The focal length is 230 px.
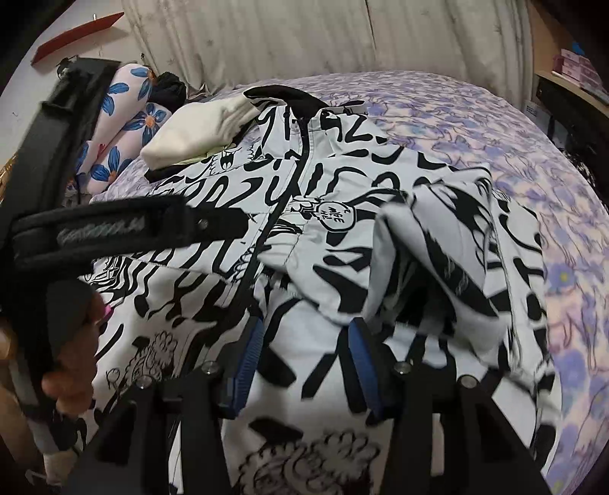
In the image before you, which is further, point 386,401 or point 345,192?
point 345,192

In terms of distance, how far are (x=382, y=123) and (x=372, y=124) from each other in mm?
86

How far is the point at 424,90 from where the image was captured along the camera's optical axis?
56.0cm

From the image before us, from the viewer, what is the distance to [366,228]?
0.23 meters

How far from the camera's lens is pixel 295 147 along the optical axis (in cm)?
38.3

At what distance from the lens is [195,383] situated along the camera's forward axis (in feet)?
0.21

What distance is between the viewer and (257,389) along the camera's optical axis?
13.1cm

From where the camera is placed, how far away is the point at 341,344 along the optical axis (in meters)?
0.15

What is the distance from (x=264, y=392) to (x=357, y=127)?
0.42 metres

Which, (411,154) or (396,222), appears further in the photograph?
(411,154)

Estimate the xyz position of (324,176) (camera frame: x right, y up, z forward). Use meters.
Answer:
(0.029, 0.122, 0.323)

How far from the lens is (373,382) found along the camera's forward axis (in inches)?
2.91

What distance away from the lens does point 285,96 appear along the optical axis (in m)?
0.41

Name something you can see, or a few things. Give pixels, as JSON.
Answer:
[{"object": "pale curtain", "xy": [304, 38]}, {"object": "sleeve", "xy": [437, 251]}]

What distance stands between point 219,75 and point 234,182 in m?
1.33

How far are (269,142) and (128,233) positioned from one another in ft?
1.27

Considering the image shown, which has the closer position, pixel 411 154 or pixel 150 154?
pixel 411 154

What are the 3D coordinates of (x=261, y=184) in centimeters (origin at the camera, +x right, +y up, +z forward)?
(-6.5, 11.7, 34.2)
